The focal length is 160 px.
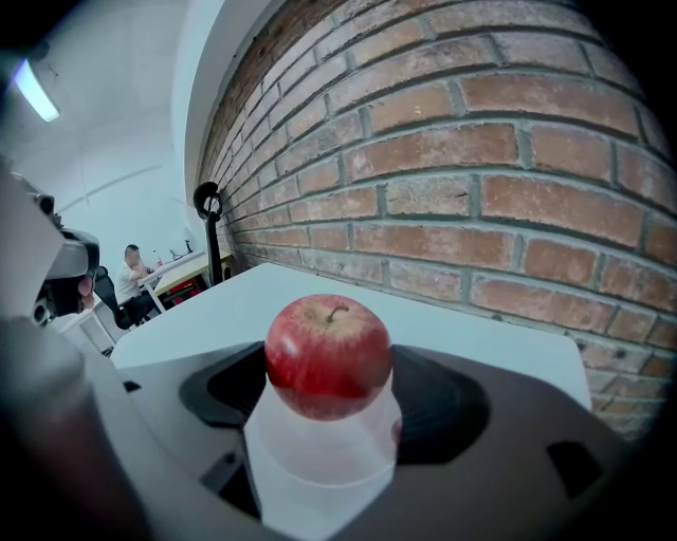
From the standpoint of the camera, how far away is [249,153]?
0.399m

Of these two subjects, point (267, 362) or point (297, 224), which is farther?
point (297, 224)

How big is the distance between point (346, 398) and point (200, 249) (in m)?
2.687

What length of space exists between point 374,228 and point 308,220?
163mm

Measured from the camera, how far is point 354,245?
287 millimetres

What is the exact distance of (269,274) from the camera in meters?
0.489

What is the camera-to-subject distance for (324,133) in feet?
0.732

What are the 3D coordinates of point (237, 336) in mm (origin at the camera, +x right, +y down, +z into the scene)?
(-166, 116, 247)

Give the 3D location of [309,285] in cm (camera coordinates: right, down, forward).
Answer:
(-5.3, 3.5, 37.0)

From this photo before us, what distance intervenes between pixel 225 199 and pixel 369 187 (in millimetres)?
820

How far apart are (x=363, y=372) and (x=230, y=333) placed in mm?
289

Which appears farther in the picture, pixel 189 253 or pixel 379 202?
pixel 189 253

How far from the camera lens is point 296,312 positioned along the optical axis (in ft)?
0.273

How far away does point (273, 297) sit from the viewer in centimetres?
35.2

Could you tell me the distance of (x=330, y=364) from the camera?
0.202 ft

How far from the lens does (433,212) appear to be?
176mm

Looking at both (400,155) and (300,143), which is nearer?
(400,155)
